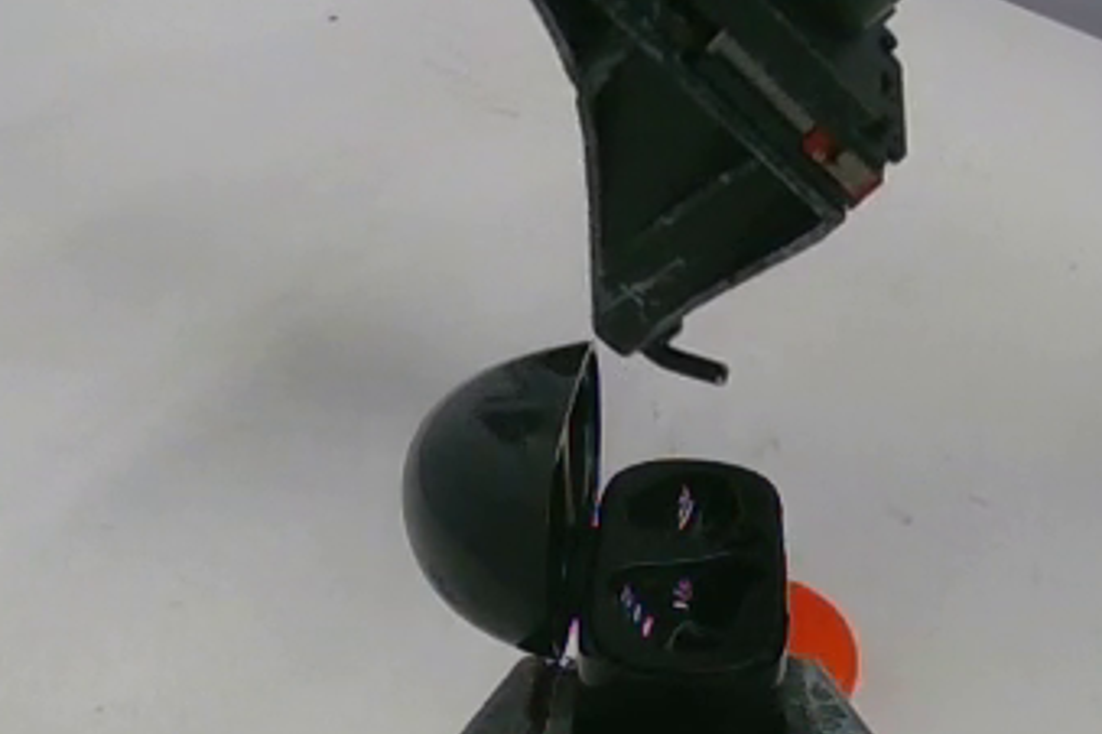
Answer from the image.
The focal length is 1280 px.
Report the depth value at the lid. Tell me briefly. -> That's 12.5 cm.
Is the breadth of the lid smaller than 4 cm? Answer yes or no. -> yes
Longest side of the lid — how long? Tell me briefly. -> Best guess, 2.9 cm.
